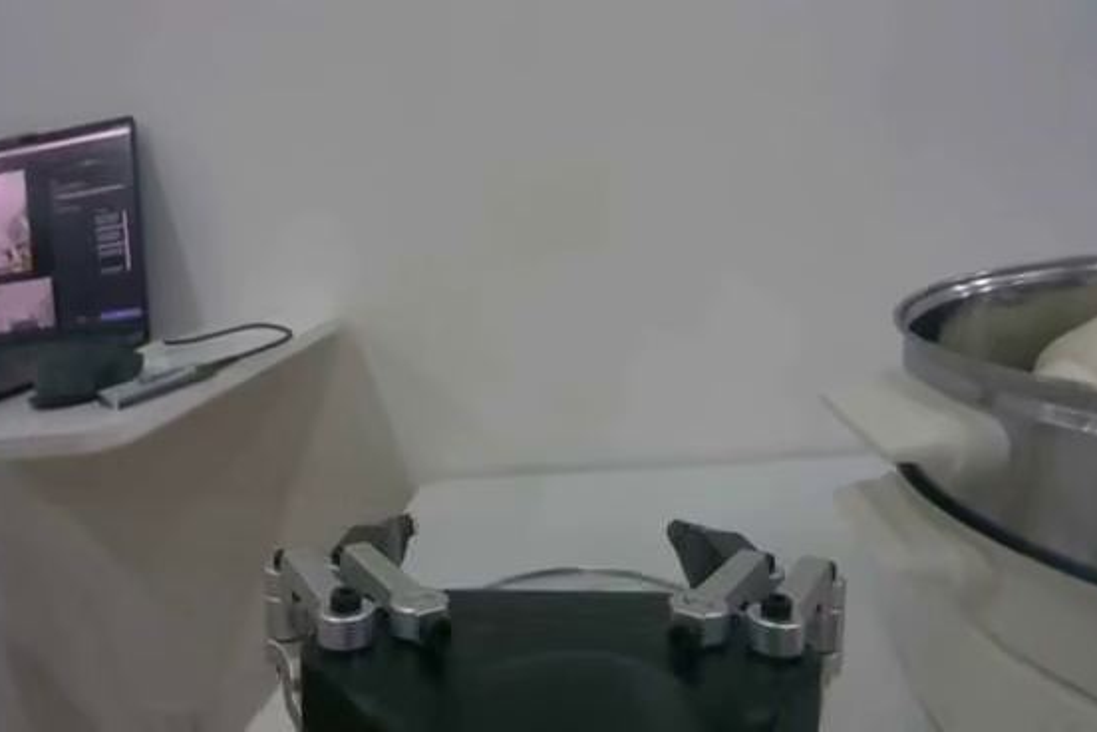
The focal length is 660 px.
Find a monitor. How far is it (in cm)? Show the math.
Pixel: (12, 211)
Endpoints: (8, 140), (23, 340)
Apparent size = √((23 − 8)² + (340 − 140)²) = 201 px
Actual size ≈ 24.2 cm
Distance = focal length × actual size ÷ apparent size = 660 × 24.2 ÷ 201 = 79.5 cm
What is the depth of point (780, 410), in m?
0.673
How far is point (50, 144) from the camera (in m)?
0.767
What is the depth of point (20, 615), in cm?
98.9
